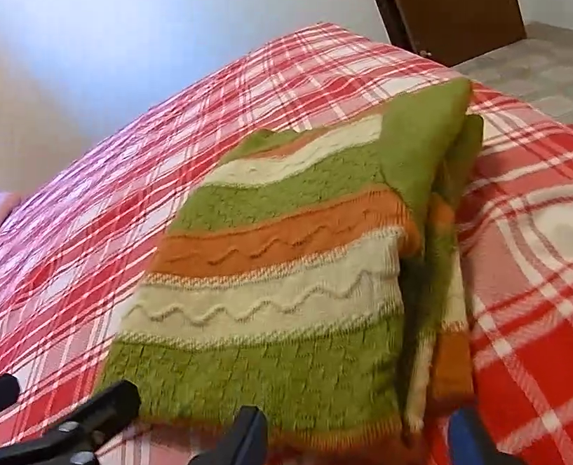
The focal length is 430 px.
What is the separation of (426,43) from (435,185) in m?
2.405

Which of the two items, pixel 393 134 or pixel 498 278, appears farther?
pixel 393 134

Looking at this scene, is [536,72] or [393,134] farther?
[536,72]

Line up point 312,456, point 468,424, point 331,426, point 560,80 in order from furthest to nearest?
point 560,80 → point 312,456 → point 331,426 → point 468,424

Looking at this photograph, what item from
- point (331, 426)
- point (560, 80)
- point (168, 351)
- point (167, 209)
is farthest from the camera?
point (560, 80)

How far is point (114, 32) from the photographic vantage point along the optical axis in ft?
6.883

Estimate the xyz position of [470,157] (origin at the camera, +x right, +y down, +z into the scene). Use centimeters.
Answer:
(11.1, -4.9, 24.6)

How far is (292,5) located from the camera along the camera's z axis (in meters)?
2.180

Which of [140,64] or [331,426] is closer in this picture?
[331,426]

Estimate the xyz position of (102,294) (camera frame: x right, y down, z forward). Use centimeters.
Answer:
(-19.6, 5.8, 42.2)

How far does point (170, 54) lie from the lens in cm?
221.8

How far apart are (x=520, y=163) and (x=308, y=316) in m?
0.185

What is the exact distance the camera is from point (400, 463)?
6.11 inches

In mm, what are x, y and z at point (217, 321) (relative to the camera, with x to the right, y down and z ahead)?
(-39, 48, 233)

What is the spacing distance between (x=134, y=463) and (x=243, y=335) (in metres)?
0.111

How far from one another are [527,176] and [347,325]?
0.542ft

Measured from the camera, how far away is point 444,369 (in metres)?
0.161

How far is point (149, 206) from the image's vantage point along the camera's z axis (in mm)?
553

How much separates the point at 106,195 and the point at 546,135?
26.02 inches

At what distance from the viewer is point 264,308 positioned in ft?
0.723

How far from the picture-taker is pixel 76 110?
2255 mm

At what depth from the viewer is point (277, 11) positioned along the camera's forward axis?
218.4cm

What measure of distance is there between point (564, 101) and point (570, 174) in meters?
1.677
